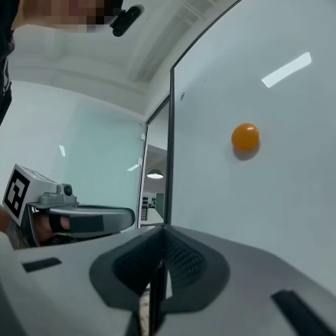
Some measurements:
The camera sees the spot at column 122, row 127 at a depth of one hundred thirty-three centimetres.
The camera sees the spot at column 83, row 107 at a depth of one hundred ten centimetres.
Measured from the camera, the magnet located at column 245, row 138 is eleven centimetres away.
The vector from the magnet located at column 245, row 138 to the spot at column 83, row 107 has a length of one hundred sixty-four centimetres.
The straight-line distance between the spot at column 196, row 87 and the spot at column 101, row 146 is one hundred twenty-three centimetres.
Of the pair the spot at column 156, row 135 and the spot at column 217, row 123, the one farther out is the spot at column 156, row 135.
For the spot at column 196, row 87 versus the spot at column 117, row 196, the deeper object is the spot at column 117, row 196.
